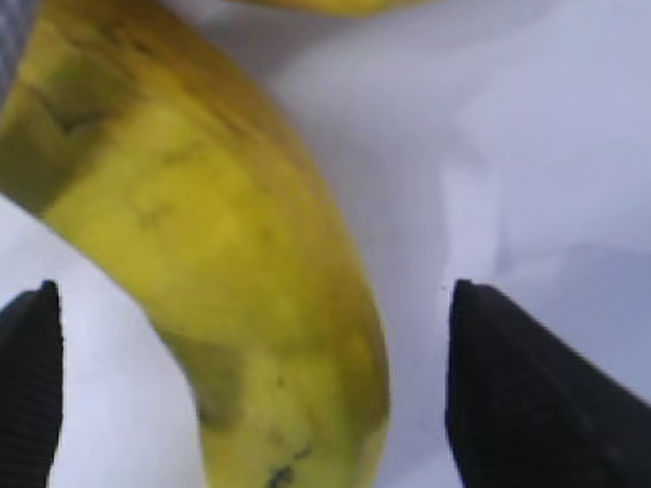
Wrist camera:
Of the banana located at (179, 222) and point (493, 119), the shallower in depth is the banana located at (179, 222).
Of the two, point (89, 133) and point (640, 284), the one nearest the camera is point (89, 133).
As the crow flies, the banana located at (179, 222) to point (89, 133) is 0.016 metres.
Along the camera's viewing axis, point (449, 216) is 0.145 metres out.
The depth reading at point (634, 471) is 0.076 metres.
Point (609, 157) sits 0.145 metres from the camera.
